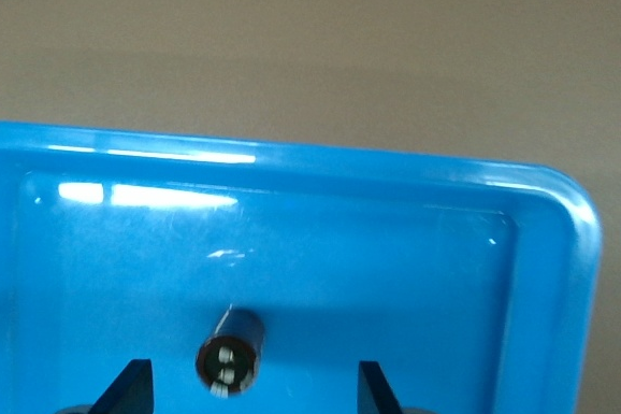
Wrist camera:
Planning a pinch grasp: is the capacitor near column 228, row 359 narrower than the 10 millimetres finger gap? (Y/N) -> N.
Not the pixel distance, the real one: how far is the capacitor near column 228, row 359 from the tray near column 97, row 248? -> The distance is about 0.106 metres.
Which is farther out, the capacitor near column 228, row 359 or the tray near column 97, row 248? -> That would be the tray.
